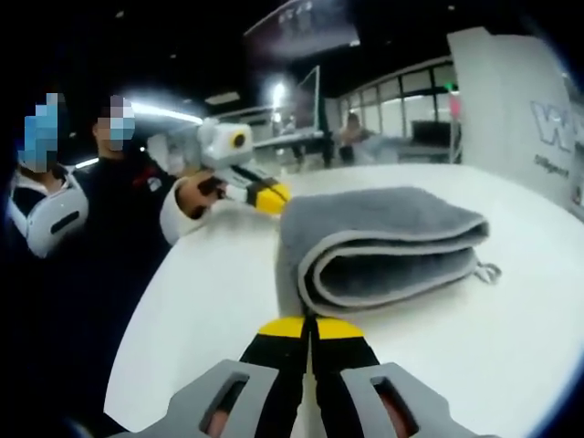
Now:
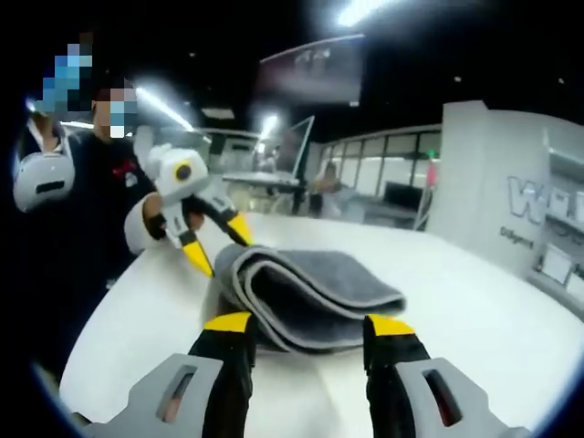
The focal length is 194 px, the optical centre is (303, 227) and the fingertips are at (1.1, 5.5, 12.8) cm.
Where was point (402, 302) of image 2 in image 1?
[486, 226]
